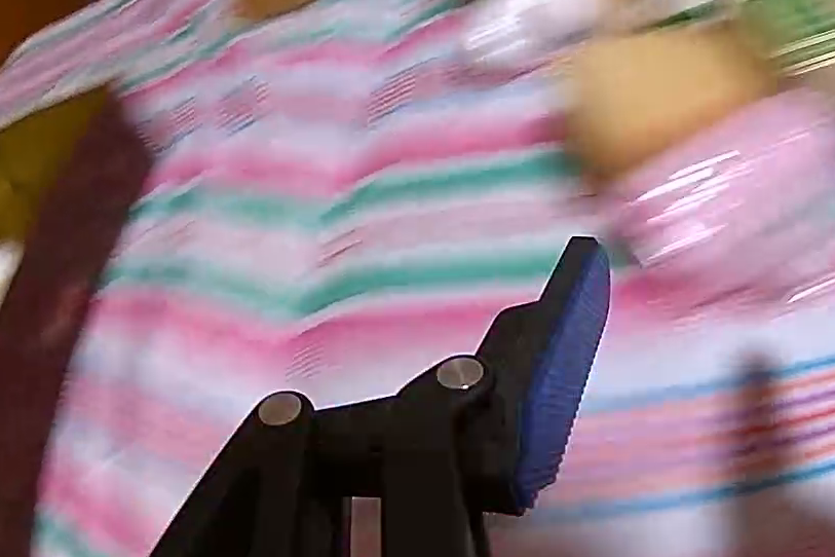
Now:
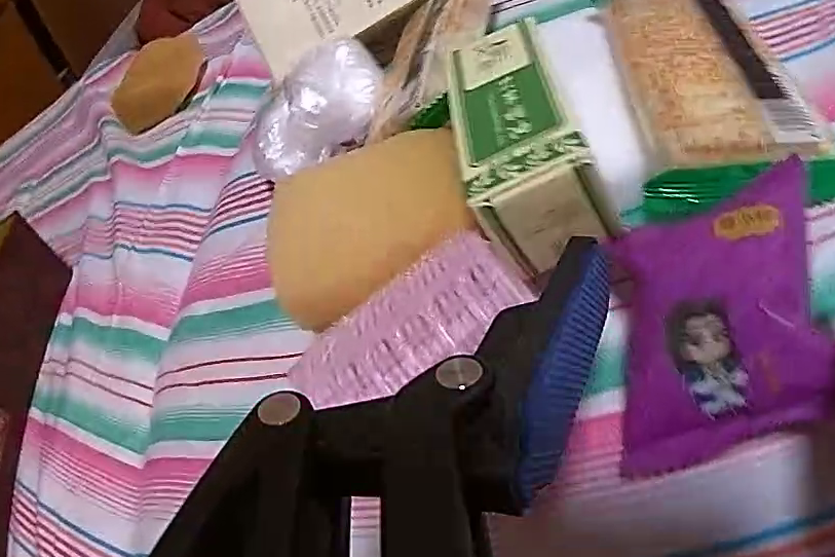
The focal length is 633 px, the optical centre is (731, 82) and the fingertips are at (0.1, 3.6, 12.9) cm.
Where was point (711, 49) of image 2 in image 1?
out of view
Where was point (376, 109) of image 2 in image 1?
[602, 14]
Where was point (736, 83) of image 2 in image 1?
out of view
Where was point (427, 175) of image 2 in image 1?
[724, 54]
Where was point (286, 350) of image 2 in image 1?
[519, 209]
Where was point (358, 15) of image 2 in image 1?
out of view
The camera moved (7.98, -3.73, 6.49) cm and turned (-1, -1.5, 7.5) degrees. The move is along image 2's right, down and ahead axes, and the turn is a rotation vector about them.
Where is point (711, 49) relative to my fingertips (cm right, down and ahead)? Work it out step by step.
Match in image 1: out of view, so can't triangulate
Estimated depth ≈ 19.9 cm
Right of the camera = (x - centre x) * depth / focal length = (711 - 731) * 19.9 / 633 = -0.6 cm
Down from the camera = (y - centre y) * depth / focal length = (49 - 82) * 19.9 / 633 = -1.0 cm
From the fingertips = (right, down, depth) - fingertips = (-0.6, -1.0, 19.9) - (0.1, 3.6, 12.9) = (-0.7, -4.6, 7.0) cm
Between the fingers? no
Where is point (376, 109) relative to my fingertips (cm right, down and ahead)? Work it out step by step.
Match in image 1: (602, 14)
Lens distortion: too large to triangulate
Estimated depth ≈ 22.1 cm
Right of the camera ≈ -14.0 cm
Down from the camera ≈ 1.1 cm
From the fingertips = (right, down, depth) - fingertips = (-14.0, 1.1, 22.1) - (0.1, 3.6, 12.9) = (-14.1, -2.5, 9.2) cm
Between the fingers? no
